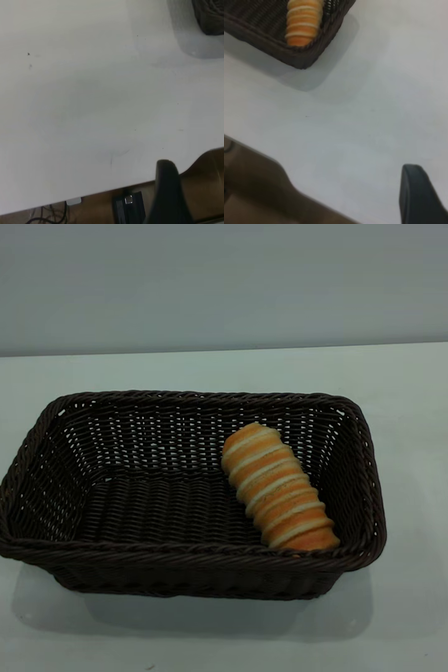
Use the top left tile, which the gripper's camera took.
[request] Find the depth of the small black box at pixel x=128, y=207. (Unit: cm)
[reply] 108.2cm, roughly.
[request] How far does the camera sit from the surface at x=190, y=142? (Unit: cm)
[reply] Close to 41.1cm.
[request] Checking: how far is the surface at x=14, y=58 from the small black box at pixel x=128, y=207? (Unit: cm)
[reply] Close to 79.8cm.
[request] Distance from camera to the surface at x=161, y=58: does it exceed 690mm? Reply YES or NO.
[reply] NO
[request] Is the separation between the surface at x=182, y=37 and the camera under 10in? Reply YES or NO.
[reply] NO
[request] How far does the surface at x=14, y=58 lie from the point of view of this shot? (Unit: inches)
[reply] Estimated at 18.0in.
